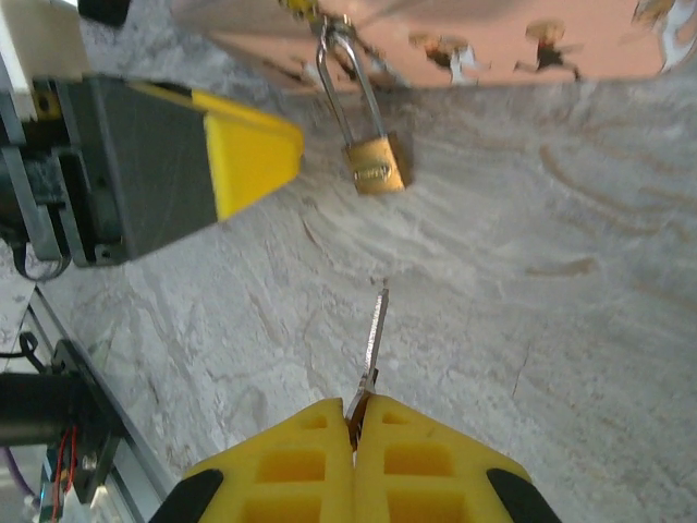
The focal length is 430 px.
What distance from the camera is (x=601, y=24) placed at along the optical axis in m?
0.13

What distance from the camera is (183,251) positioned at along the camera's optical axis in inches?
13.51

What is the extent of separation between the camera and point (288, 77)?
10.22 inches

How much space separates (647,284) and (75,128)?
0.617 ft

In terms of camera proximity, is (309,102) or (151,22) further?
(151,22)

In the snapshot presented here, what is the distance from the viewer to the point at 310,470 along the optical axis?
0.07m

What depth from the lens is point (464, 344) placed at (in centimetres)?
16.8

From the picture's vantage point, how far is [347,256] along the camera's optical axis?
0.22m

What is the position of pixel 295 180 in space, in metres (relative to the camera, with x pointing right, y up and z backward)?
(-0.034, 0.051, -0.266)

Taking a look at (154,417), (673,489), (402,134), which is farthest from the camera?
(154,417)

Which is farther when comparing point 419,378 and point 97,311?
point 97,311

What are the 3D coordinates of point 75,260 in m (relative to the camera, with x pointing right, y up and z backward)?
(-0.098, 0.000, -0.150)

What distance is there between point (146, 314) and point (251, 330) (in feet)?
0.50

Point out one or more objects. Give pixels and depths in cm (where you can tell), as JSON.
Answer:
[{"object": "key", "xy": [376, 332]}, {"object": "apparently locked padlock", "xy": [376, 162], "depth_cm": 20.0}]

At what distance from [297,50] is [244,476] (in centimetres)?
20.6

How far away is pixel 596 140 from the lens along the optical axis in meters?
0.15

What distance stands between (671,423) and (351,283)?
5.37 inches

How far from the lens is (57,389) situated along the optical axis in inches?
14.76
